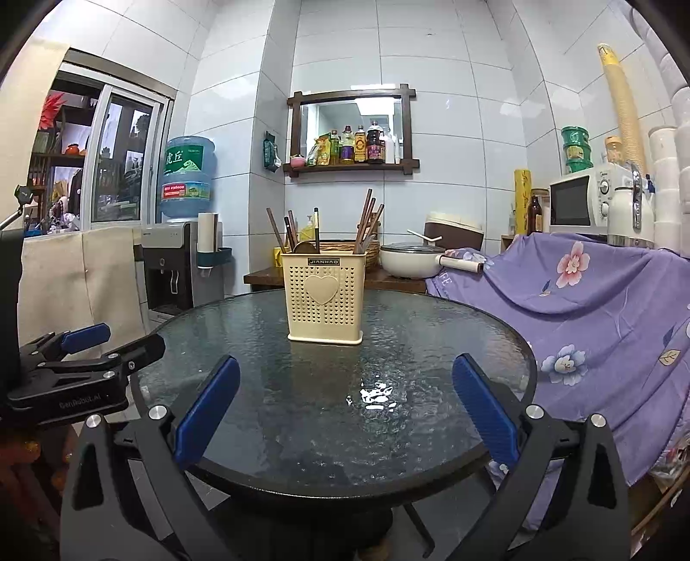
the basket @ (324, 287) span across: 13.0cm
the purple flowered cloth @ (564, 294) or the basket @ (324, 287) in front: The basket
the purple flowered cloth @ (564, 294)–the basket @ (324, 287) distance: 71.7cm
